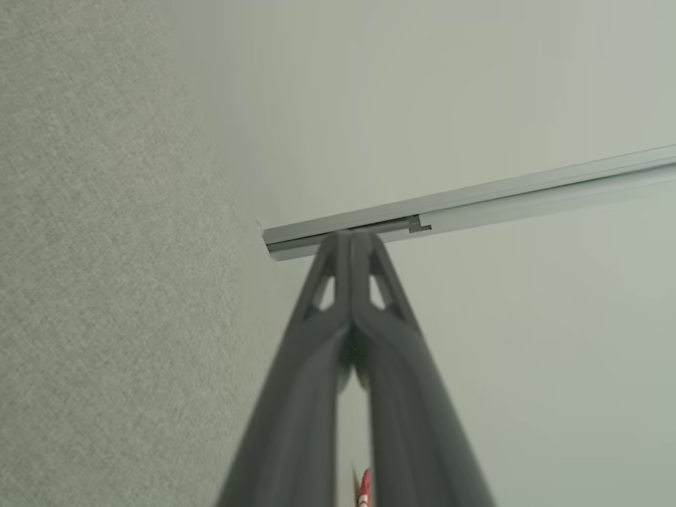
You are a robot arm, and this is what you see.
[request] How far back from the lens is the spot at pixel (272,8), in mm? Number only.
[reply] 612
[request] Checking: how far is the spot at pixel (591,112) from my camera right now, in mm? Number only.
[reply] 623
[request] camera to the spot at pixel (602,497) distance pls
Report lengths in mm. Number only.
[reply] 985
